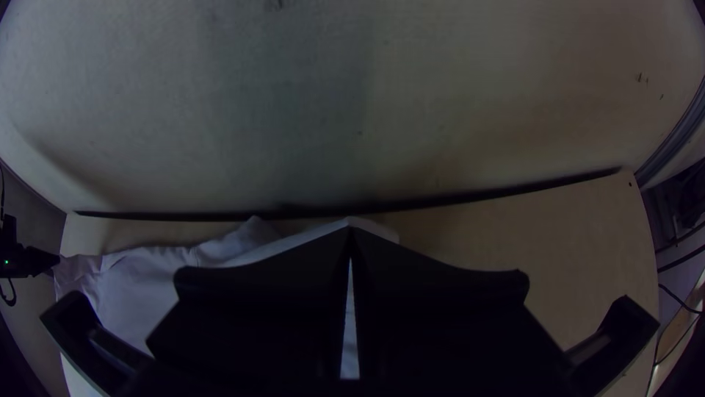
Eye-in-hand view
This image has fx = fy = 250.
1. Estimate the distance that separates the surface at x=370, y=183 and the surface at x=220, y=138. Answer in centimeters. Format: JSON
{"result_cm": 13}
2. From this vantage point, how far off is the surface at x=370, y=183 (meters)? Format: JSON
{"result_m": 0.21}
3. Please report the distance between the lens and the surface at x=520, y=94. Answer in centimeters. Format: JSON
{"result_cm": 13}
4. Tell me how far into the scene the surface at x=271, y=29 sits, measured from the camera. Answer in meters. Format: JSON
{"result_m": 0.10}
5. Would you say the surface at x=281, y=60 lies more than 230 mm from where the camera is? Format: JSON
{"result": false}
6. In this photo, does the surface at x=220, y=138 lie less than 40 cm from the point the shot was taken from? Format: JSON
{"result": true}
